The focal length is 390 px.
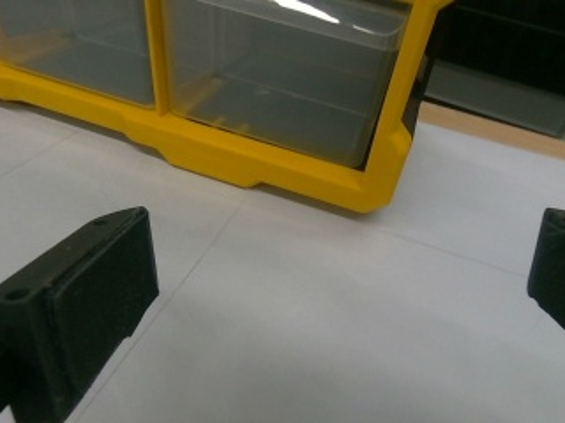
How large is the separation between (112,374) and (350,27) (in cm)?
15.8

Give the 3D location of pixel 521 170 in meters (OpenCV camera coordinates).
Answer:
(0.173, -0.030, 0.265)

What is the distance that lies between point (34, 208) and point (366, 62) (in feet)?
0.563

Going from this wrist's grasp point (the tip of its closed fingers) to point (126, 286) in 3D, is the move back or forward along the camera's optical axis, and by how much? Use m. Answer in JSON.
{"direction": "back", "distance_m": 0.034}

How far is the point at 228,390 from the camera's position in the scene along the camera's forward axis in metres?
0.136

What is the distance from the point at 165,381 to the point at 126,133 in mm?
148

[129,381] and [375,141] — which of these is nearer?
[129,381]

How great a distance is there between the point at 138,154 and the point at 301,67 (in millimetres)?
116

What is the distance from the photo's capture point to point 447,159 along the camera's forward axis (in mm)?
267

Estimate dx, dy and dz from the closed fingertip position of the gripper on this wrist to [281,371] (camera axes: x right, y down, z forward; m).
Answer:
(-0.017, 0.053, 0.031)

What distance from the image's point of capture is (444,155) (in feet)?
0.887

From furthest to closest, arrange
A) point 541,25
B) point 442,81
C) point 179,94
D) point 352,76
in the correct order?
point 442,81 → point 541,25 → point 179,94 → point 352,76

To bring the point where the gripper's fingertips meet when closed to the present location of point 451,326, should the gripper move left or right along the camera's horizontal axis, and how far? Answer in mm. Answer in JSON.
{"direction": "right", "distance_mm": 57}

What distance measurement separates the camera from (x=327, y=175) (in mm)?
196

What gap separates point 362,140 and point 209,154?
83 mm

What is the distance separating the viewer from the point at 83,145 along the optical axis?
0.238 meters

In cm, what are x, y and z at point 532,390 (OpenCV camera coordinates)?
(9.8, 7.0, 14.3)

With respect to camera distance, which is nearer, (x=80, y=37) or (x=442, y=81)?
(x=80, y=37)

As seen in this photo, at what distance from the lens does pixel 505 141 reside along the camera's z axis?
340 millimetres

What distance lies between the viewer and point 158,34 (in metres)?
0.194

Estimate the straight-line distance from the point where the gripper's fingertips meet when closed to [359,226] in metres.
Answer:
0.097

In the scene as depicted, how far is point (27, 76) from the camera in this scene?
0.796 feet

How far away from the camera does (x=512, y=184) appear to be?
250mm

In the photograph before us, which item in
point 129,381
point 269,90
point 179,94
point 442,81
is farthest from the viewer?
point 442,81

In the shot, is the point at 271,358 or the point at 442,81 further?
the point at 442,81

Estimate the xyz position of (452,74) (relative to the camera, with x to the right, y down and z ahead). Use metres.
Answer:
(0.608, -0.488, 1.321)

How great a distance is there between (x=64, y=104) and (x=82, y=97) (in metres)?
0.016
